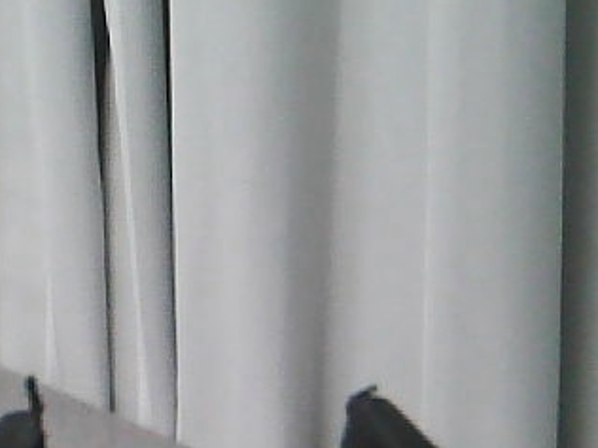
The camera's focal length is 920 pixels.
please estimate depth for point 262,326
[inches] 23.2 inches
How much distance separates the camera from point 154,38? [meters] 0.609 meters
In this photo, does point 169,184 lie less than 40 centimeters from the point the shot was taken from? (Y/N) N
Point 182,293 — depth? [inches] 24.6 inches
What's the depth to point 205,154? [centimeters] 58.8 centimeters
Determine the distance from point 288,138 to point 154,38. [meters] 0.121 meters
